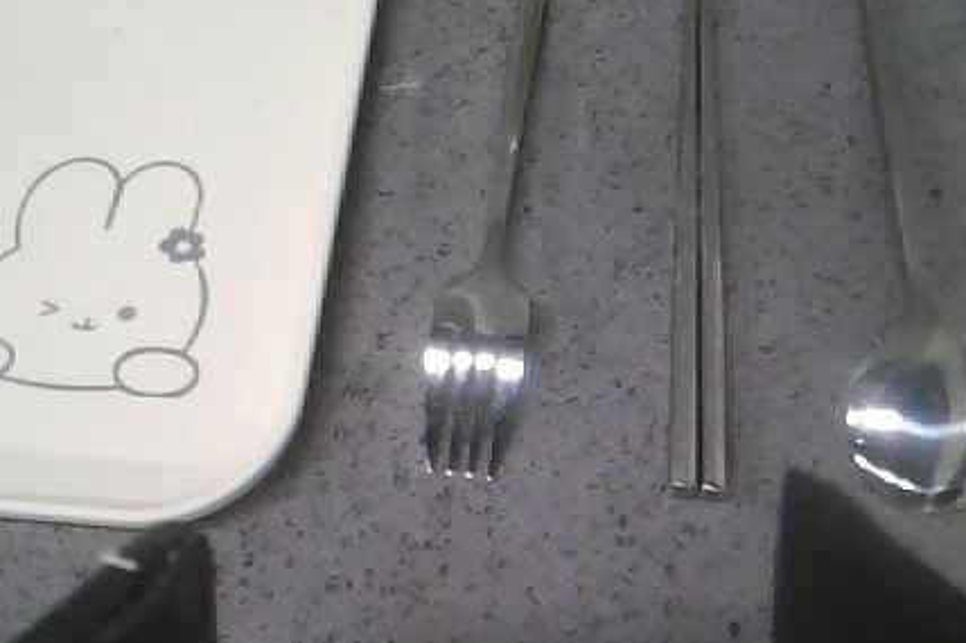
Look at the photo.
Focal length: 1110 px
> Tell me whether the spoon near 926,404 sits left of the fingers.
No.
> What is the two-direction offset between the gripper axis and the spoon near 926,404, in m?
Go 0.105 m to the right and 0.052 m down.
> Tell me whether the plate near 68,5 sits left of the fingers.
Yes.
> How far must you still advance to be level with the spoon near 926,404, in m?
0.150 m or so.
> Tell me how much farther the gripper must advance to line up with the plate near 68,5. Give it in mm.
Approximately 248 mm.
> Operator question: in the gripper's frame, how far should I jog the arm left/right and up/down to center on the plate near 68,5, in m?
Aligning the claw with the plate near 68,5 in the tool frame takes 0.129 m to the left and 0.033 m up.
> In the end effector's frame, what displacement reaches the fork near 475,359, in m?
Using the gripper's own axes, the move from the fingertips to the fork near 475,359 is 0.006 m to the left, 0.043 m down and 0.156 m forward.
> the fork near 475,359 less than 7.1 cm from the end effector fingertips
No.
